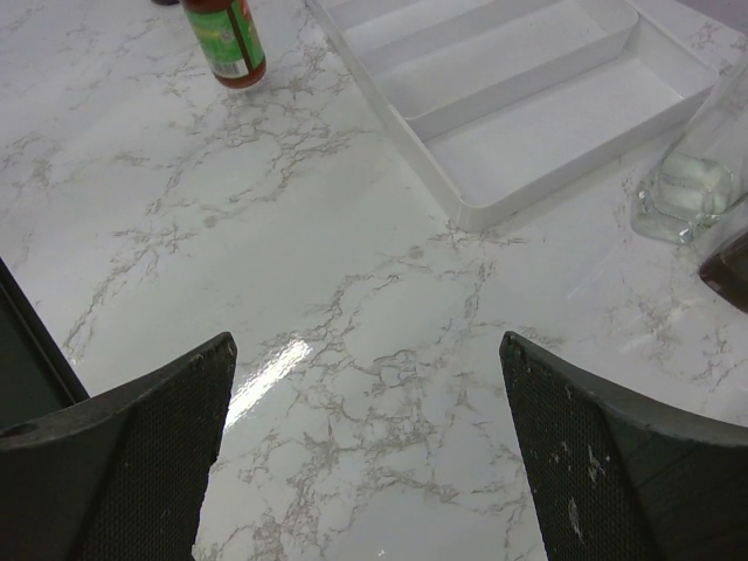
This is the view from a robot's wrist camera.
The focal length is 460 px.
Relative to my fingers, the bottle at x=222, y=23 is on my left.
